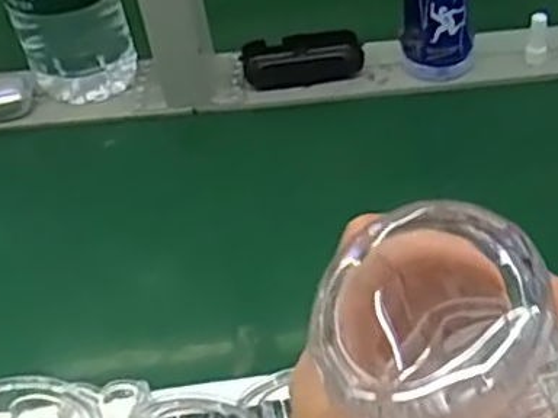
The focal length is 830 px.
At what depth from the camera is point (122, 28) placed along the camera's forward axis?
0.793m

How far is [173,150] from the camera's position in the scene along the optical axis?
0.893m

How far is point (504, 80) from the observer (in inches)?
31.51

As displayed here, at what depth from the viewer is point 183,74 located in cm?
75.3

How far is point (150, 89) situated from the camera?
2.631 ft

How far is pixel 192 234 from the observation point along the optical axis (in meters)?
0.935

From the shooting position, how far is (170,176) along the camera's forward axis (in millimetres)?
911

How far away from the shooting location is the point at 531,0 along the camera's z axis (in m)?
1.266
